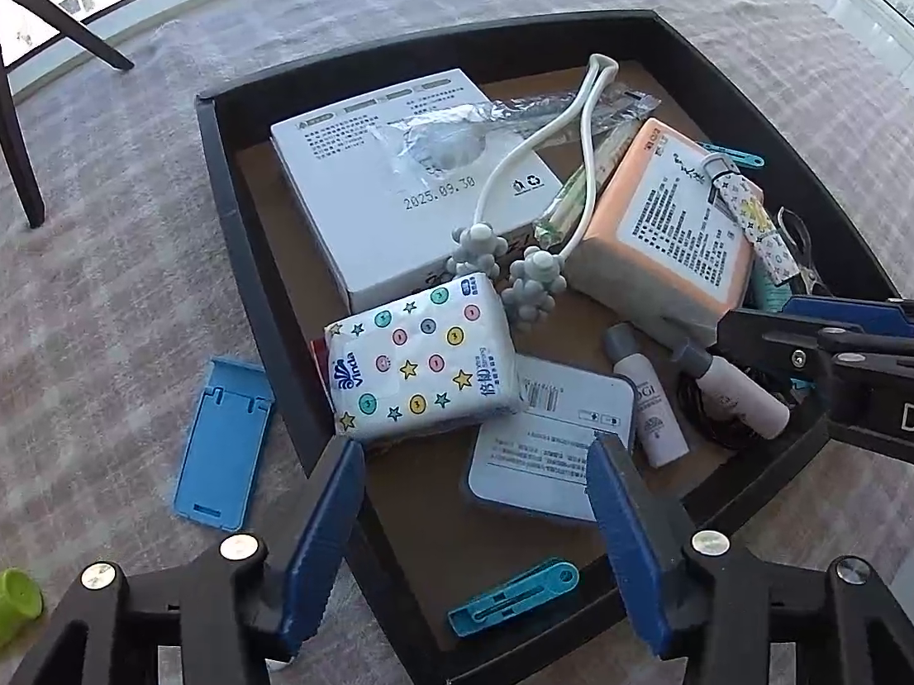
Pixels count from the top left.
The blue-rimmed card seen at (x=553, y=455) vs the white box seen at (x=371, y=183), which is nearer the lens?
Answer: blue-rimmed card
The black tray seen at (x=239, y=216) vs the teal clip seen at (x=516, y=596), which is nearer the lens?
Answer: teal clip
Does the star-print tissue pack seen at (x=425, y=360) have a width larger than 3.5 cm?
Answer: yes
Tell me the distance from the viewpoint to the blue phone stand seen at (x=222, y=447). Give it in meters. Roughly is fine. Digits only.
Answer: 0.20
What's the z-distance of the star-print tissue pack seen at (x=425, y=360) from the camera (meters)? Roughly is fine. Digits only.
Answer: 0.19
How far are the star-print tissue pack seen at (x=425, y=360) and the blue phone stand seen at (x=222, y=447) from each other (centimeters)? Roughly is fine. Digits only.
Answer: 10
